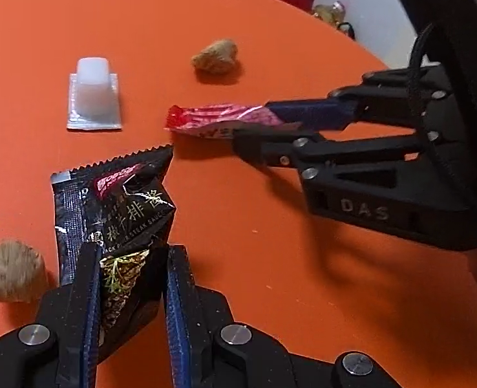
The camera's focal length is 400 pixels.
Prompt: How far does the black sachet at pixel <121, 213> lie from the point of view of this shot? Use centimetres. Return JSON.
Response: {"value_cm": 12.1}

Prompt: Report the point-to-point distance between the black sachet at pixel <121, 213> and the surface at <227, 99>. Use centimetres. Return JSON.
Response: {"value_cm": 16.9}

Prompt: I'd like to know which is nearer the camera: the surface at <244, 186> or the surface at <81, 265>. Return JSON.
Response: {"value": "surface at <81, 265>"}

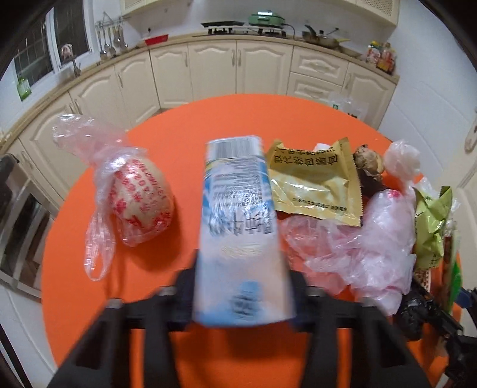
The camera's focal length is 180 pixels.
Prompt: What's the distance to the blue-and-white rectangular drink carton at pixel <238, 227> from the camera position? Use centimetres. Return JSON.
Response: {"value_cm": 9.0}

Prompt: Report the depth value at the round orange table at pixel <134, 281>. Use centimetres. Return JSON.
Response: {"value_cm": 12.7}

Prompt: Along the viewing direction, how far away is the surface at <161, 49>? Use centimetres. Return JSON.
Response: {"value_cm": 103.3}

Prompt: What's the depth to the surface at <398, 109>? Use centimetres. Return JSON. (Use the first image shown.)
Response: {"value_cm": 19.3}

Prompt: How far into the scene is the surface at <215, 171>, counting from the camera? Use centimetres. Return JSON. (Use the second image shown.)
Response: {"value_cm": 11.0}

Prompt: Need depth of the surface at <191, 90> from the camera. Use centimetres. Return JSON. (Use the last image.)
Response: {"value_cm": 132.4}

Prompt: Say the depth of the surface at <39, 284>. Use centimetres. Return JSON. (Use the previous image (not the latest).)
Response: {"value_cm": 15.0}

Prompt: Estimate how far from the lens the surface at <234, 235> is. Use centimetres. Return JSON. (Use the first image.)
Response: {"value_cm": 21.4}

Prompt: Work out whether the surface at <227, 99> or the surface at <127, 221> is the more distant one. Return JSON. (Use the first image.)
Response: {"value": "surface at <227, 99>"}

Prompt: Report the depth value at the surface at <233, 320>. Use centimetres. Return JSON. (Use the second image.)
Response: {"value_cm": 6.6}

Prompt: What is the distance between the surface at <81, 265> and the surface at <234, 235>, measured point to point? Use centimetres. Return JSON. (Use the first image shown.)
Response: {"value_cm": 12.2}

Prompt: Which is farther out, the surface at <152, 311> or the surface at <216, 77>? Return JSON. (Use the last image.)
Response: {"value": "surface at <216, 77>"}

